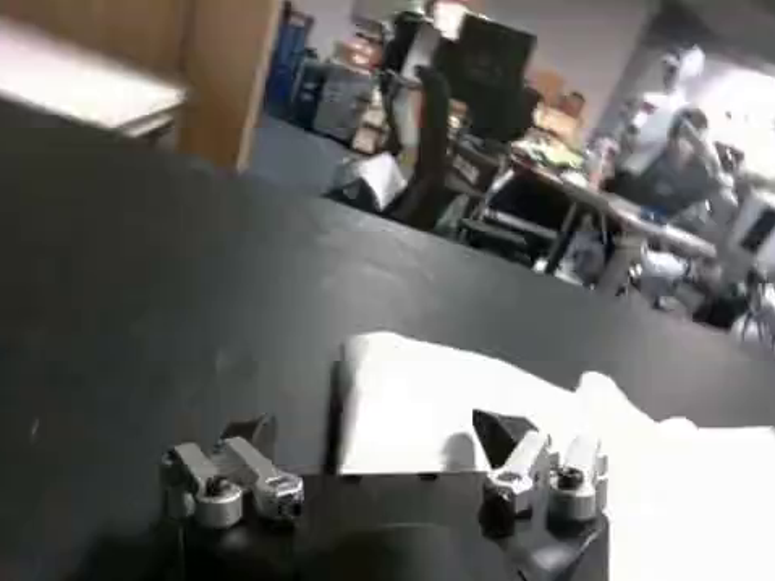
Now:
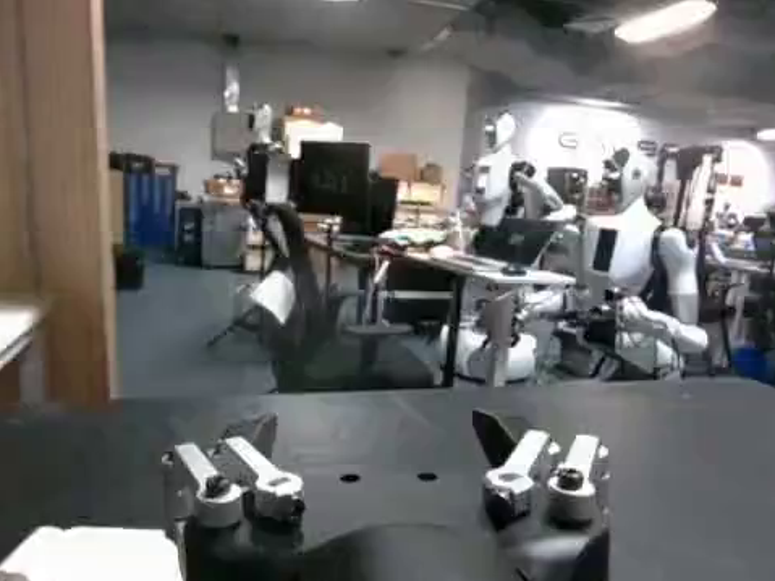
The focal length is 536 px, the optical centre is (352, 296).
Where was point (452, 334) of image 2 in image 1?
[551, 268]
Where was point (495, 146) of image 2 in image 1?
[671, 84]
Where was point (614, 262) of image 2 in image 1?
[768, 247]
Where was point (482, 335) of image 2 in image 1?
[581, 280]
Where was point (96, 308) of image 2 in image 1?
[239, 106]
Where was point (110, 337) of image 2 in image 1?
[245, 141]
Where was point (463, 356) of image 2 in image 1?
hidden
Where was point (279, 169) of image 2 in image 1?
[423, 46]
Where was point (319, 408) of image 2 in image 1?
[468, 256]
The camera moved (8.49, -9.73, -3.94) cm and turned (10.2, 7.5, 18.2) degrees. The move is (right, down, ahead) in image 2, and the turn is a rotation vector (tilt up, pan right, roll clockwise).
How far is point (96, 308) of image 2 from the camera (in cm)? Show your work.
In image 1: (239, 106)
Lens distortion: small
Without the rotation = (239, 106) rotated by (-10.2, -7.5, -18.2) degrees = (130, 256)
Disparity in y = 256 - 308 = -52 px
Pixels from centre = 256 - 296 = -40 px
Depth = (focal length × move down - pixels from centre × move ahead) / disparity = (536 × (-9.73) - (-40) × (-3.94)) / (-52) = (-5215.28 - 157.6) / (-52) = -5372.88 / (-52) = 103.3 cm
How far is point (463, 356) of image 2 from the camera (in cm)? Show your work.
In image 1: hidden, so can't triangulate
Depth ≈ 312.5 cm
